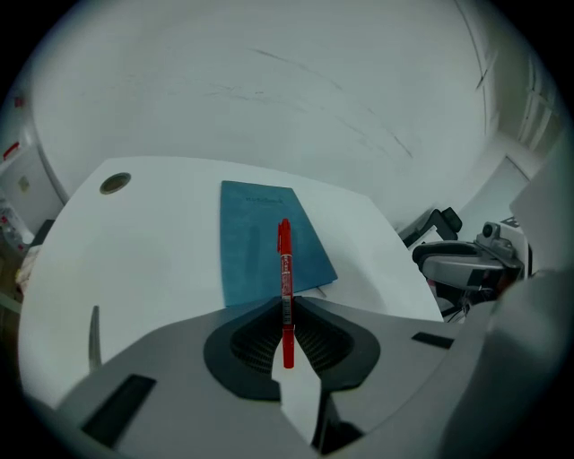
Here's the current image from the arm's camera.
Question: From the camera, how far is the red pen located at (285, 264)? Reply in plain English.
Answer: Depth: 12.9 centimetres.

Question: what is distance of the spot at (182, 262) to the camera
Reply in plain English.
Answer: It's about 13.2 centimetres away.

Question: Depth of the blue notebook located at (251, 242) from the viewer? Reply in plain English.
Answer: Maybe 17.3 centimetres.

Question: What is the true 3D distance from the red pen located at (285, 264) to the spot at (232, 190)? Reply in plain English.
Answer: 17.1 centimetres or so.

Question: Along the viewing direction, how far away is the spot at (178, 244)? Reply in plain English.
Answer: Estimated at 14.2 centimetres.

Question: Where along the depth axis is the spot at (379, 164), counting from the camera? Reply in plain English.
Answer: 64.1 centimetres or so.

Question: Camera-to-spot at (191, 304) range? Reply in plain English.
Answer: The spot at (191, 304) sits about 11.0 centimetres away.

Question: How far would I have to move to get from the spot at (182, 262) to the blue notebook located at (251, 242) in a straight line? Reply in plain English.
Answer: roughly 8.7 centimetres

